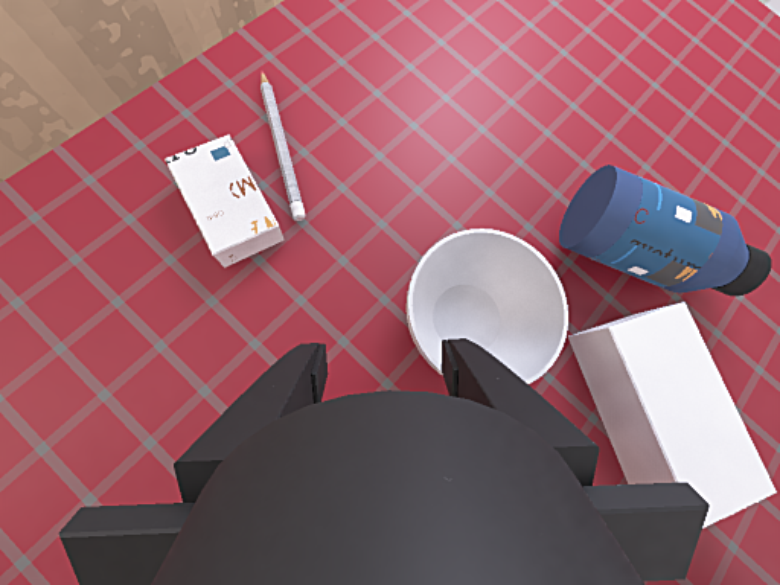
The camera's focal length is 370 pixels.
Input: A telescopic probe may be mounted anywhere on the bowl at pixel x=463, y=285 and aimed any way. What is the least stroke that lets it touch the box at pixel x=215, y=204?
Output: ~7.5 cm
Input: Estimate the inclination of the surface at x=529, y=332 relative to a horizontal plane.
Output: ~55 degrees
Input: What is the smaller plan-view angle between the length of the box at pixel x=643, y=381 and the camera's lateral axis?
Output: ~73 degrees
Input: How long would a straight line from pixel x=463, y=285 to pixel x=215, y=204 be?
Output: ~14.3 cm
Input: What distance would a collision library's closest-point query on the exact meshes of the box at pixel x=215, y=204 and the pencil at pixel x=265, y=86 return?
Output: ~1.0 cm
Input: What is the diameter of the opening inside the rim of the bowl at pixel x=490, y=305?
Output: ~7.7 cm
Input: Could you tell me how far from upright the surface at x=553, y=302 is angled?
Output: ~7 degrees
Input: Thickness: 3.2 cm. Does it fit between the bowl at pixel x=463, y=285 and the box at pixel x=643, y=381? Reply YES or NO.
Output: NO
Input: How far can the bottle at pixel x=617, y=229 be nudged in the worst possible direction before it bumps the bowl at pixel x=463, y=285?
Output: ~3.0 cm
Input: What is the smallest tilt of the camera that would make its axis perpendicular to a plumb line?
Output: ~74 degrees
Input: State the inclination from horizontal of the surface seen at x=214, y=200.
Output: ~0 degrees
